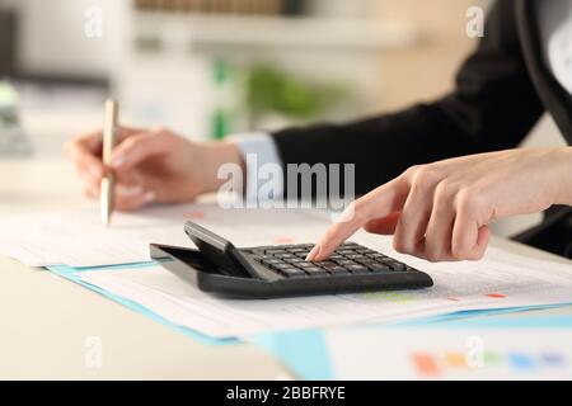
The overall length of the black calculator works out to 0.20 m.
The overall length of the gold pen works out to 0.11 m.
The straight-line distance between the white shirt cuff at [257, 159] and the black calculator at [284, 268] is 0.44 m.
